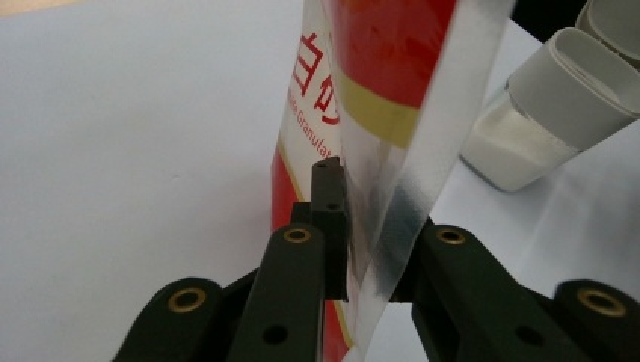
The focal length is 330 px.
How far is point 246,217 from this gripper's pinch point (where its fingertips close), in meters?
0.103

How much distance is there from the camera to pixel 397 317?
0.194 m

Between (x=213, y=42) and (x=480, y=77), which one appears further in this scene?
(x=213, y=42)

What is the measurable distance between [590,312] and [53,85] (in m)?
0.269

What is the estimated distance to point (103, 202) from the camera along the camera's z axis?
17.6 centimetres

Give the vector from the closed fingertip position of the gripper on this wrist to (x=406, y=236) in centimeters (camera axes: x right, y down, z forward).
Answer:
(1.0, 1.1, -3.6)

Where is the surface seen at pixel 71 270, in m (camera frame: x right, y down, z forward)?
(-0.119, 0.043, 0.156)

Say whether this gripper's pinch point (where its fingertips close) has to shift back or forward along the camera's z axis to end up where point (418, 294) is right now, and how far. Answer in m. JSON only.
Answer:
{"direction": "back", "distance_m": 0.035}

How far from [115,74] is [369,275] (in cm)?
22.4

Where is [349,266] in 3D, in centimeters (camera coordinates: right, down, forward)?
(0.8, 2.3, 9.0)

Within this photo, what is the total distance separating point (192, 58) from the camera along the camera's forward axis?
248mm

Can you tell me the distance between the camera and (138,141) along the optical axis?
0.200 m

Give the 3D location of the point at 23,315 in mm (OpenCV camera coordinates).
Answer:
(-130, 59, 142)

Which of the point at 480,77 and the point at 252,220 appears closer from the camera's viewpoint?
the point at 480,77

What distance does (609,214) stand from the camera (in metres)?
0.309

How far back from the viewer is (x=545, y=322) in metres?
0.051

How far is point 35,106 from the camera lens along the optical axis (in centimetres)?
19.1

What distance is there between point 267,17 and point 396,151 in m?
0.282

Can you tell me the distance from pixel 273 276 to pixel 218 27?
26.9cm

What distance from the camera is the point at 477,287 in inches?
2.31

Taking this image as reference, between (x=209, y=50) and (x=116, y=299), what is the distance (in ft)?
0.622

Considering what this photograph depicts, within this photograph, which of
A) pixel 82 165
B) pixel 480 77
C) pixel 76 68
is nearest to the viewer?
pixel 480 77

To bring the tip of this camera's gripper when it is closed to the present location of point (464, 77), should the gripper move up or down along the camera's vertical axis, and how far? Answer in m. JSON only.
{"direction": "up", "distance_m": 0.020}

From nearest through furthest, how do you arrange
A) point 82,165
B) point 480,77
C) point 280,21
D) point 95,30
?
1. point 480,77
2. point 82,165
3. point 95,30
4. point 280,21

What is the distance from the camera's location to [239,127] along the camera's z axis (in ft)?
0.751

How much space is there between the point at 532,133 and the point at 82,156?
0.950 feet
